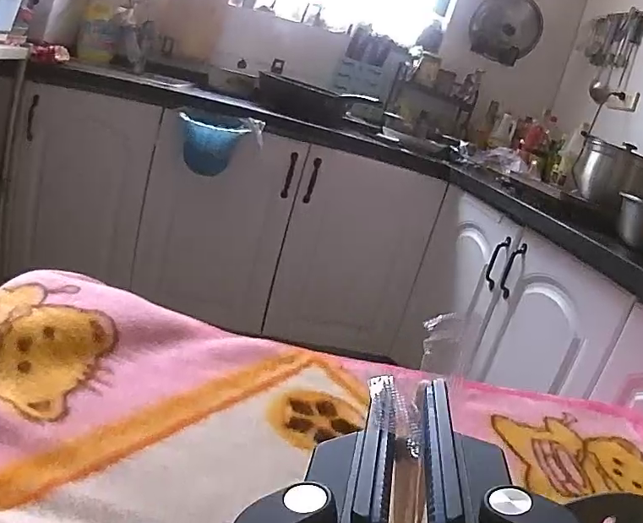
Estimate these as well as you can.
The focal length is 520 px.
**between point (98, 10) and point (262, 446) which is further from camera**
point (98, 10)

**Judging from the image, how far is the blanket near (89, 430) from point (363, 281) in centimeters?**
123.1

**How far back from the lens is the blanket near (89, 430) in centimeters?**
34.1

